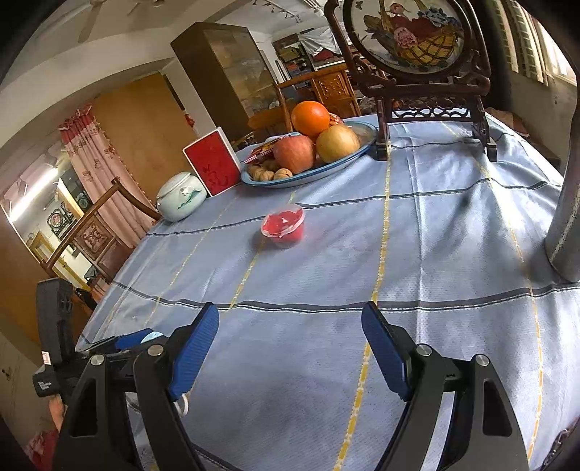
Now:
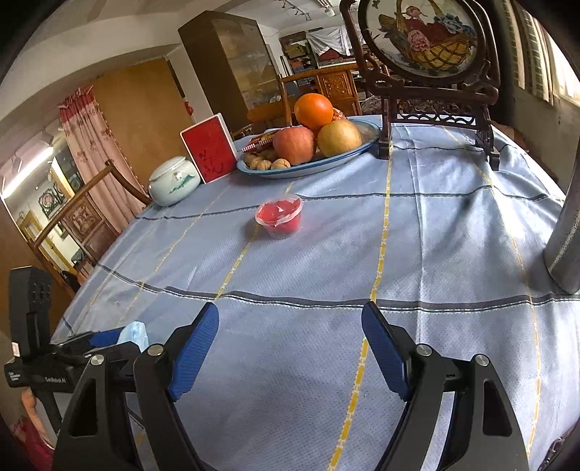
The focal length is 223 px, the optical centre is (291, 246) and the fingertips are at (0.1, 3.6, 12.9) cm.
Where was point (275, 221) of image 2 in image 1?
[279, 232]
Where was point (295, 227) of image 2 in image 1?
[299, 236]
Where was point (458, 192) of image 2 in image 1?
[456, 188]
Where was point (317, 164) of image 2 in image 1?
[318, 171]
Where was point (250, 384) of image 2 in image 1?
[263, 386]
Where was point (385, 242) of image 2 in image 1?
[385, 244]
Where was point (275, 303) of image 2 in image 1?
[284, 310]
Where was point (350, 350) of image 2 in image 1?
[354, 350]
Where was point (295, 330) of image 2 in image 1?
[303, 334]
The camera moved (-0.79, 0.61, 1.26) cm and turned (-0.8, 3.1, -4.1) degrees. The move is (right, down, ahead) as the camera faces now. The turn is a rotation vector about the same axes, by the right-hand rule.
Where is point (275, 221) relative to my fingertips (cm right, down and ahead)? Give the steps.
Same point in image 1: (279, 232)
Lens distortion: small
Without the rotation = (279, 232) rotated by (0.8, -3.1, 4.1) degrees = (268, 228)
Disparity in x = 268 - 275 = -7 px, too small to triangulate
Depth by eye ≈ 23.7 cm
Right of the camera = (x - centre x) × depth / focal length = (275 - 291) × 23.7 / 223 = -1.7 cm
Down from the camera = (y - centre y) × depth / focal length = (221 - 246) × 23.7 / 223 = -2.7 cm
Offset = (right, down, depth) - fingertips = (-1.7, -2.7, 23.7) - (0.1, 3.6, 12.9) = (-1.8, -6.3, 10.8) cm
Would the fingertips close on that exact spot? no
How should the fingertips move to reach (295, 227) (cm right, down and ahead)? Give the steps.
Same point in image 1: (299, 236)
Lens distortion: small
Without the rotation = (299, 236) rotated by (0.8, -3.1, 4.1) degrees = (288, 233)
Disparity in x = 288 - 295 = -7 px, too small to triangulate
Depth by eye ≈ 25.1 cm
Right of the camera = (x - centre x) × depth / focal length = (295 - 291) × 25.1 / 223 = 0.5 cm
Down from the camera = (y - centre y) × depth / focal length = (227 - 246) × 25.1 / 223 = -2.1 cm
Offset = (right, down, depth) - fingertips = (0.5, -2.1, 25.1) - (0.1, 3.6, 12.9) = (0.4, -5.7, 12.2) cm
Would the fingertips close on that exact spot? no
